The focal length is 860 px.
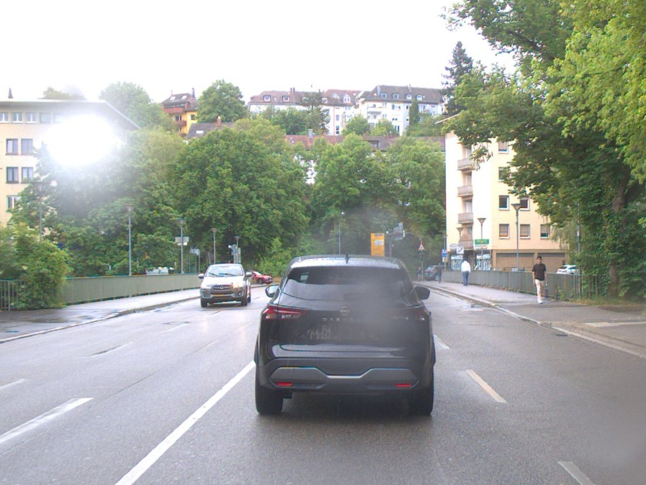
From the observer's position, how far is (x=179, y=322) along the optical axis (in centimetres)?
2547

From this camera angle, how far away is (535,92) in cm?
2972

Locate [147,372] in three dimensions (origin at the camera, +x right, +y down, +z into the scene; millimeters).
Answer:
(-2596, 1840, 12932)

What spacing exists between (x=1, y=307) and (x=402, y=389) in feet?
86.9

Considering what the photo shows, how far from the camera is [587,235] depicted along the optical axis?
105 feet

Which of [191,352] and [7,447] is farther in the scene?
[191,352]

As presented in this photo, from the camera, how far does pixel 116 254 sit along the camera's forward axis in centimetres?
7511

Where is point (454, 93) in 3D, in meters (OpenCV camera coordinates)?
(5.56, -5.99, 36.26)

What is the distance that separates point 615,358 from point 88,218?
228 ft

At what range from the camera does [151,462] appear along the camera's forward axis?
22.5ft

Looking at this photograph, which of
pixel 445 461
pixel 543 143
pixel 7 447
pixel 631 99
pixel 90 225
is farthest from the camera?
pixel 90 225

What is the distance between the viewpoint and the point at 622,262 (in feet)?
98.6

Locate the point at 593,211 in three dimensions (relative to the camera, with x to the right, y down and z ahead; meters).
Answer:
(9.84, -1.07, 30.79)

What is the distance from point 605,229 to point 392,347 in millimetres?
24647

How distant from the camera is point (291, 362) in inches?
311

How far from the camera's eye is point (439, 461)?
23.4 feet

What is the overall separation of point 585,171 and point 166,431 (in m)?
26.5

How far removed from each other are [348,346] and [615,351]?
9.12 metres

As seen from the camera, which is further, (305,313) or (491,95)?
(491,95)

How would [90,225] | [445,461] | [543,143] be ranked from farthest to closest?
1. [90,225]
2. [543,143]
3. [445,461]

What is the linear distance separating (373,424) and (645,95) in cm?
1553

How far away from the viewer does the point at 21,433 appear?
8403 mm
